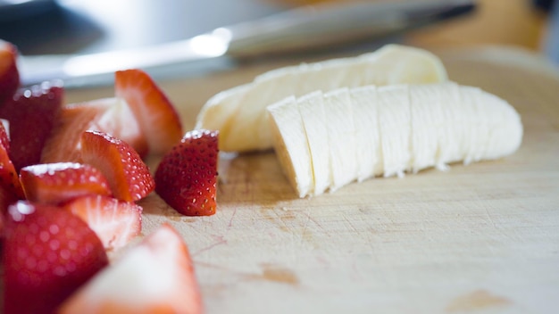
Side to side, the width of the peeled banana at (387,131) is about 3.1 centimetres.
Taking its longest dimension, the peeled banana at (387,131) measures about 8.5 centimetres.
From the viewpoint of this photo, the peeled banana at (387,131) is 27.4 centimetres away.
